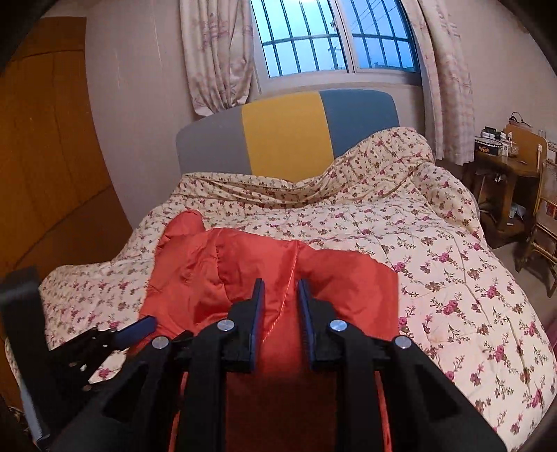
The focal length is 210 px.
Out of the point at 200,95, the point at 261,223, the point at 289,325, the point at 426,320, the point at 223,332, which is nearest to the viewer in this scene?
the point at 223,332

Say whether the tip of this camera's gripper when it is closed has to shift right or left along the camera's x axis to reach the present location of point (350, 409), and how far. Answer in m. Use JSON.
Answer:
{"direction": "right", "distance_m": 0.018}

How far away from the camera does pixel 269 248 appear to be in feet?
0.47

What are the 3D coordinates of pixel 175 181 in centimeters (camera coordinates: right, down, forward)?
(-73.9, -37.2, 138.0)

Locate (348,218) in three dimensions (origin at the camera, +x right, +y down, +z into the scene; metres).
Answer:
(0.204, -0.042, 0.598)

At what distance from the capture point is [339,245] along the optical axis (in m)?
0.40

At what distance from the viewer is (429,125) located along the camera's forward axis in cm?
90.6

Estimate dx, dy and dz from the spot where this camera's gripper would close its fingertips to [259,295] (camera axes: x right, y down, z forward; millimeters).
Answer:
(-10, -7, -28)

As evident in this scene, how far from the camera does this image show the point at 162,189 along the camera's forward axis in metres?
1.43

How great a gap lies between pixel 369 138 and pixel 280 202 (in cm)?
51.7

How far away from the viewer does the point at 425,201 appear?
69.7 centimetres

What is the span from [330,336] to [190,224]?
207 millimetres

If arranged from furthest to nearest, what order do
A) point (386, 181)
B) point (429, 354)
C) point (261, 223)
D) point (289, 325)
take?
point (386, 181)
point (261, 223)
point (429, 354)
point (289, 325)

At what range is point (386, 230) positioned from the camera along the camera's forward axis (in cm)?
49.9

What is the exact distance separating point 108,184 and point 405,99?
2295mm

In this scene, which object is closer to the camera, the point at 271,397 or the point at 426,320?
the point at 271,397

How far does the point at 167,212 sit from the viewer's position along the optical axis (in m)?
0.83

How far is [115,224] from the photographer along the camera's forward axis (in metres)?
1.44

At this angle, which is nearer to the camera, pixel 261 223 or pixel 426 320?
pixel 426 320

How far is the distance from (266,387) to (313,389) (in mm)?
21

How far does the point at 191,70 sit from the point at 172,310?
1223 mm

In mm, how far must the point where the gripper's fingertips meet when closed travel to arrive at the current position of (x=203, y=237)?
87

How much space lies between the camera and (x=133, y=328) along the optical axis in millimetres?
155

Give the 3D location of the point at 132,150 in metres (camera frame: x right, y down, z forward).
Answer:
(-1.109, -0.629, 1.257)

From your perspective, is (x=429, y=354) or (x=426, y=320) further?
(x=426, y=320)

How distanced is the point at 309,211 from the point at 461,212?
53.4 cm

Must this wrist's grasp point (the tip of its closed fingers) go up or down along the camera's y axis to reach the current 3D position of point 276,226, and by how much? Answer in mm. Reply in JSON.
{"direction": "up", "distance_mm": 55}
